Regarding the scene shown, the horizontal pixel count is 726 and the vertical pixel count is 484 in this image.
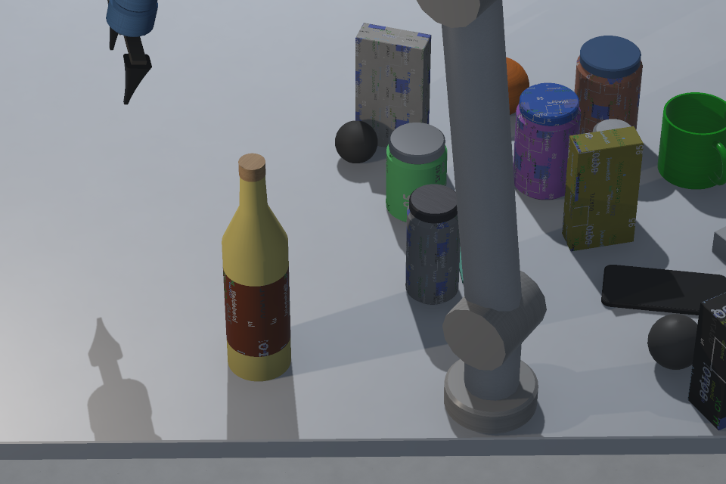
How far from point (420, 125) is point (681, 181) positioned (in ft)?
1.171

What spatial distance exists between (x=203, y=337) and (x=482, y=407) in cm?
36.6

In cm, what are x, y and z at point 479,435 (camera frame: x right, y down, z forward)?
(13.4, 22.3, 261.1)

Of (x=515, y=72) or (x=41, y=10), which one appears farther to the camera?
(x=41, y=10)

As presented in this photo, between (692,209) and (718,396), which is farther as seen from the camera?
(692,209)

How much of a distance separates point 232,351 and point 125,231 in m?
0.304

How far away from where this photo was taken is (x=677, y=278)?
110.53 inches

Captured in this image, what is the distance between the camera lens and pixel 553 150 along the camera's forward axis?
287.8 centimetres

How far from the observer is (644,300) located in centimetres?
277.6

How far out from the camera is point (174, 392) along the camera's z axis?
2.663 meters

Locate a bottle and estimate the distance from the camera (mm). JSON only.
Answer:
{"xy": [256, 281], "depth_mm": 2577}

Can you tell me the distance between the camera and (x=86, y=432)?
2.613m

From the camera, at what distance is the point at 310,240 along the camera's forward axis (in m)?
2.875

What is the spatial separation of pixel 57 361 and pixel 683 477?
4.663ft

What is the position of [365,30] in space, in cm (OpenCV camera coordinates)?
(0.3, -27.4, 293.3)

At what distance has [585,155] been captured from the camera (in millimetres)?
2762

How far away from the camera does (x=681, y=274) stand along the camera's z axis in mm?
2814

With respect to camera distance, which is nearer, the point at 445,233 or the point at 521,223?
the point at 445,233
